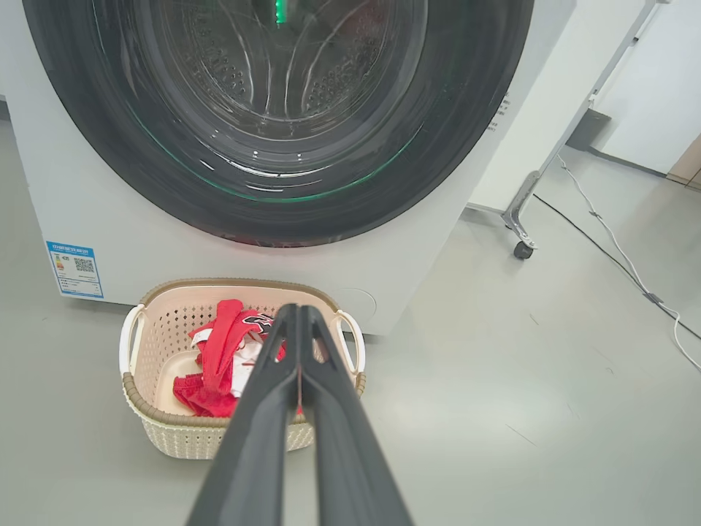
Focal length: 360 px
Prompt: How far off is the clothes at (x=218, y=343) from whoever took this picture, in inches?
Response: 17.0 inches

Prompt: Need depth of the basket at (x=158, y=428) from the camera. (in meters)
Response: 0.326 meters

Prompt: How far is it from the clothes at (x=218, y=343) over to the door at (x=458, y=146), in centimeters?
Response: 36.9 centimeters

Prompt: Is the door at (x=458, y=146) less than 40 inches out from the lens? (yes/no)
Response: yes

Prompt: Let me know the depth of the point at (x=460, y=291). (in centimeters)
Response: 105.1 centimeters

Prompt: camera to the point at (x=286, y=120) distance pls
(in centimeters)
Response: 43.8 centimeters

